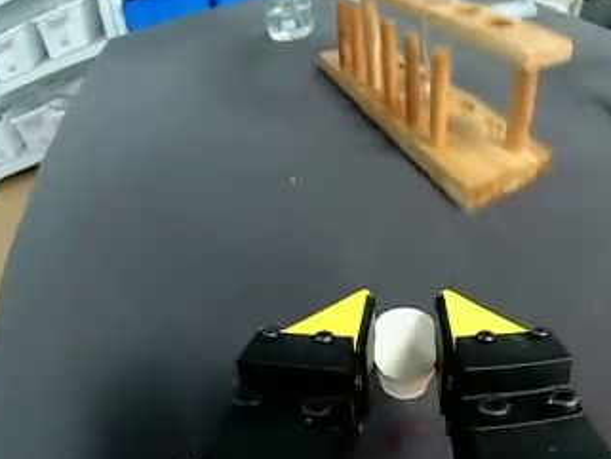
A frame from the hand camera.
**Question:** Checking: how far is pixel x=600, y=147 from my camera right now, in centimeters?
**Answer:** about 21.6 centimeters

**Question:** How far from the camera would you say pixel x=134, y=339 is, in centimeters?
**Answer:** about 18.4 centimeters

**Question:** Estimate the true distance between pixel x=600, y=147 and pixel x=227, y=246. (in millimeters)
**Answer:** about 250 millimeters

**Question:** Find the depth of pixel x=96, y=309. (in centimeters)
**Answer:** about 20.1 centimeters

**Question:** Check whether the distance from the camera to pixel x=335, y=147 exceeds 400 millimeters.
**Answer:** no

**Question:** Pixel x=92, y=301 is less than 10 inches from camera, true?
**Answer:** yes

